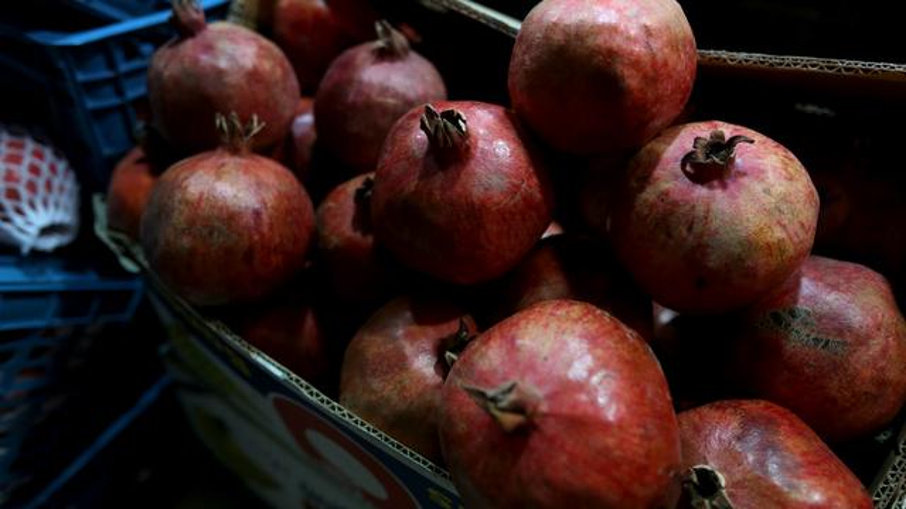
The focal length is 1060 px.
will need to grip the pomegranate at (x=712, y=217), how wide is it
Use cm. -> 9.1
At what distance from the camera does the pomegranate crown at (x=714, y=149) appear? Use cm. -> 45.9
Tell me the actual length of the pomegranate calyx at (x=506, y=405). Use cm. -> 2.8
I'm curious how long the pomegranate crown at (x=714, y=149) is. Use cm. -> 3.1
